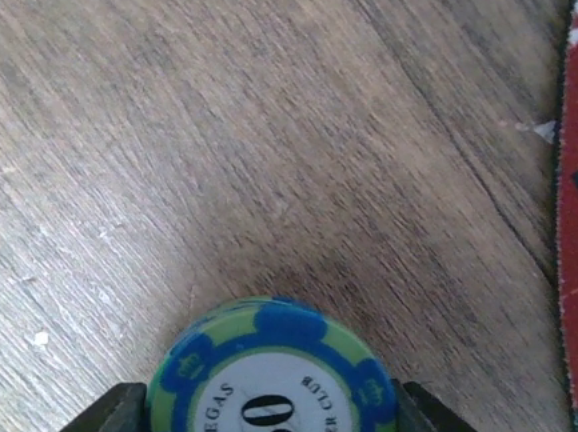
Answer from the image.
Compute the norm of the vector from pixel (486, 280) to pixel (114, 367). Give it in mm. Answer: Roughly 78 millimeters.
Let me know the depth of pixel (467, 251). Give it in mm. Answer: Roughly 105 millimeters.
how far away is pixel (114, 59) from the camera in this shot
Give it in mm. Answer: Roughly 98 millimeters.
